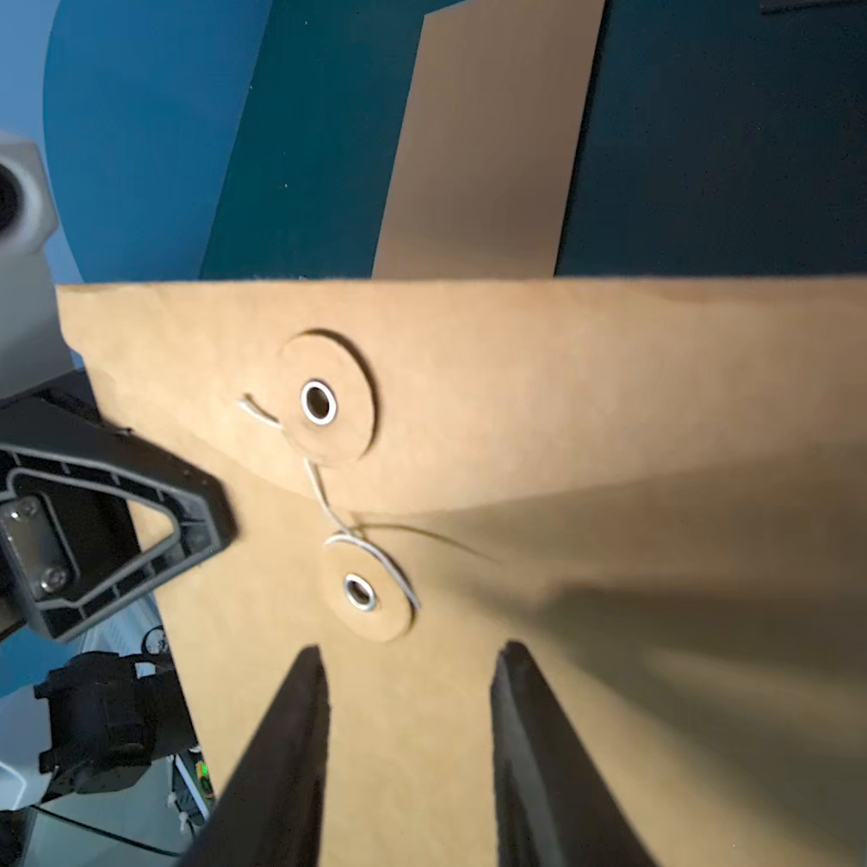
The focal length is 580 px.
### How far are you from the file bag @ [603, 454]? Measure from the fingertips.
4.8 cm.

